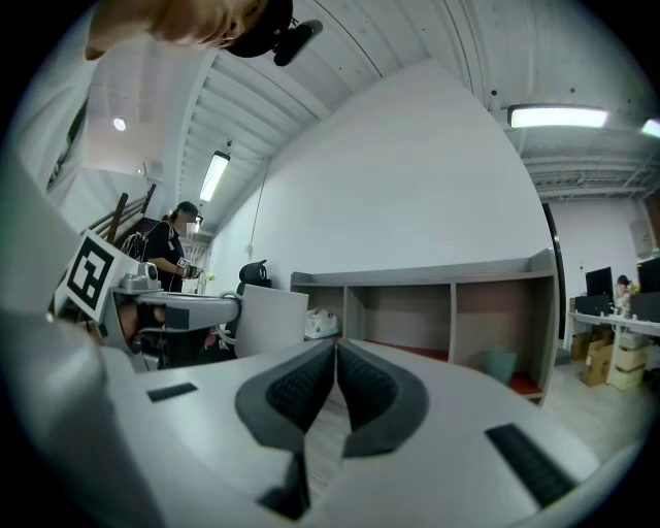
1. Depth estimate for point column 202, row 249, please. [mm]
The depth is 4450 millimetres.
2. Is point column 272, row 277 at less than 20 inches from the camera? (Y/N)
N.
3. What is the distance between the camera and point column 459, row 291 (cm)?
Roughly 38.8 centimetres.
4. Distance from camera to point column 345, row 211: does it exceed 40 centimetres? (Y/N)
Y.
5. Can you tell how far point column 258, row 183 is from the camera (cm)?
Roughly 184.2 centimetres from the viewpoint.
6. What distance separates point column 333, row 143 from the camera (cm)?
I'd estimate 92.8 centimetres.
